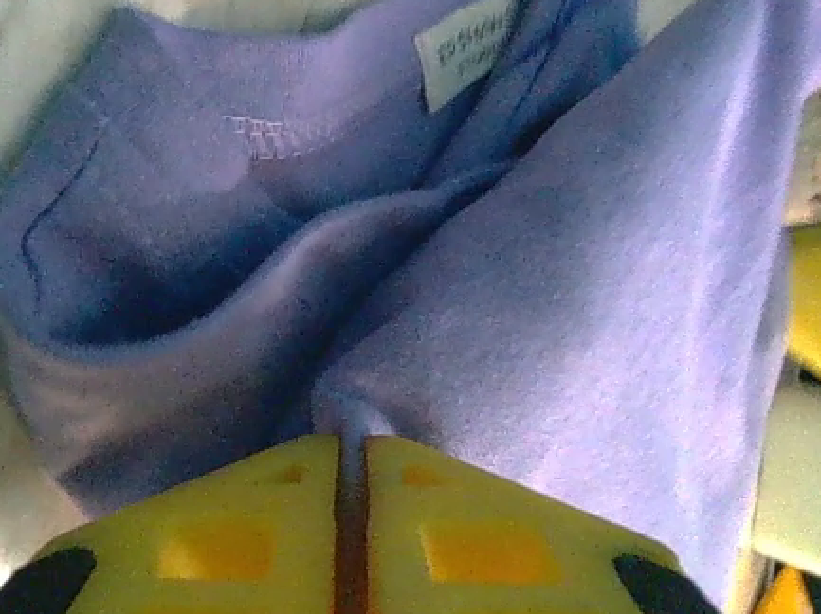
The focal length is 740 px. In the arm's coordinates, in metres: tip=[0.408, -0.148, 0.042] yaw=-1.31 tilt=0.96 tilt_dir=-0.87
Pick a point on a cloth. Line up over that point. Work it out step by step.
Cloth: pixel (251, 249)
Going straight down, the gripper lands at: (254, 439)
Error right in the picture ≈ 0.006 m
Error up in the picture ≈ 0.025 m
Picture right, in the arm's axes = (cos(yaw), sin(yaw)) = (cos(-1.31), sin(-1.31)) = (0.258, -0.966)
Picture up, in the arm's axes = (-sin(yaw), cos(yaw)) = (0.966, 0.258)
Move = error right × picture right + error up × picture up = 0.006 × (0.258, -0.966) + 0.025 × (0.966, 0.258) = (0.026, 0.001) m
Target = tip + move = (0.408, -0.148) + (0.026, 0.001) = (0.434, -0.147) m
Distance to move = √(0.026² + 0.001²) = 0.026 m
Lined up already (within 0.02 m)? 0.026 ≥ 0.02, so no
